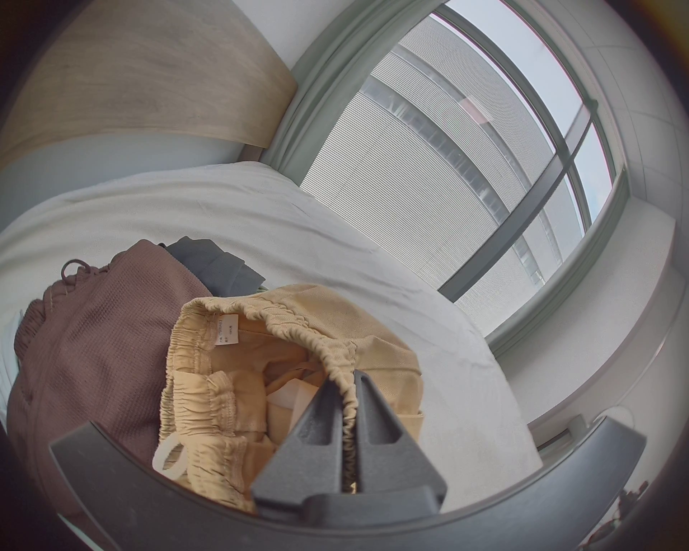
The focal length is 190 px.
What's the camera's distance to point (505, 240)?
(A) 55.2 centimetres
(B) 108.5 centimetres
(C) 213.2 centimetres
(D) 28.1 centimetres
Answer: B
closer to camera: point (430, 330) or point (483, 343)?
(A) point (430, 330)
(B) point (483, 343)
Answer: A
Report the depth value at point (435, 412).
(A) 19.1 centimetres
(B) 32.4 centimetres
(C) 94.0 centimetres
(D) 55.2 centimetres
Answer: B
How far does point (186, 263) lie from the point of view of this shot?
(A) 8.3 centimetres
(B) 3.9 centimetres
(C) 1.8 centimetres
(D) 17.7 centimetres
Answer: D
Which would the camera see as farther away: point (357, 293) or point (441, 350)?
(A) point (357, 293)
(B) point (441, 350)
Answer: B
